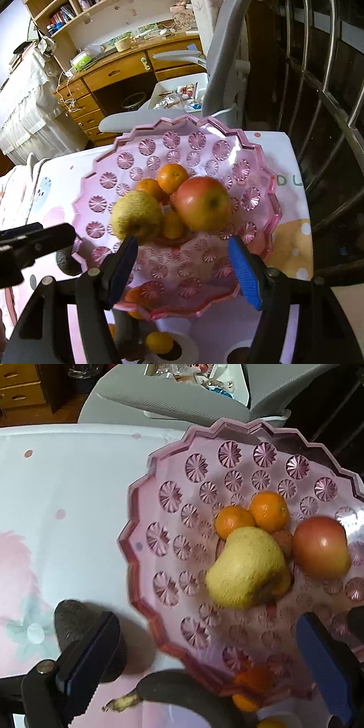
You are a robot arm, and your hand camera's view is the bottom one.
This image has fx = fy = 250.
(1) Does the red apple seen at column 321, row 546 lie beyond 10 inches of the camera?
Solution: nope
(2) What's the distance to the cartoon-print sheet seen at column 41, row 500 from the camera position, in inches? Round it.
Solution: about 10 inches
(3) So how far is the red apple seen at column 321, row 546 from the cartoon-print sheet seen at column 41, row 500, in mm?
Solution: about 303 millimetres
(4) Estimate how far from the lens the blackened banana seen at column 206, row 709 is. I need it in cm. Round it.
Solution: about 19 centimetres
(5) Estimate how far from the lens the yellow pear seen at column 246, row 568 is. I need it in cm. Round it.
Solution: about 19 centimetres
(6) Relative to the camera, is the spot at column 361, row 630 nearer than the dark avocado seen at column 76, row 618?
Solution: yep
